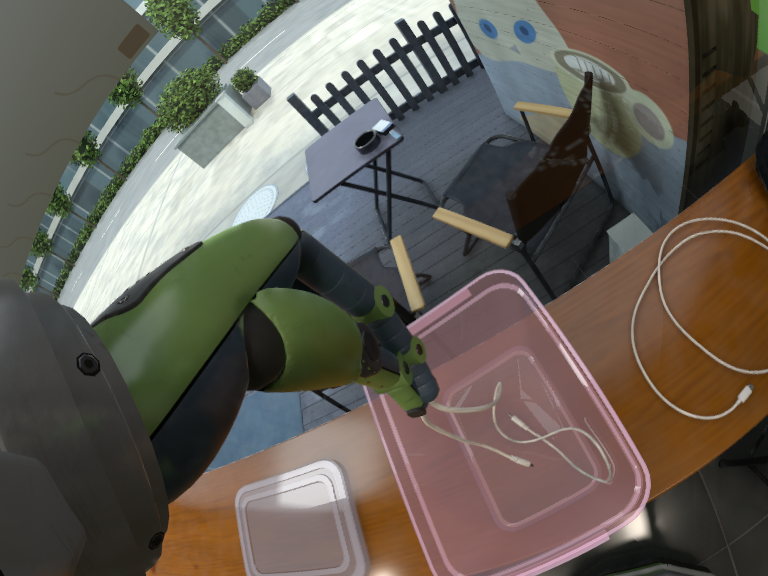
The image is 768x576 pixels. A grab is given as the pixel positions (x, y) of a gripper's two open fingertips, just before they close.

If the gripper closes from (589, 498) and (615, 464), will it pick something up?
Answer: No

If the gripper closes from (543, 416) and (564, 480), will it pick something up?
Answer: Yes

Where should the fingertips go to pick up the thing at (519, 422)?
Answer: [[546, 456], [563, 421]]

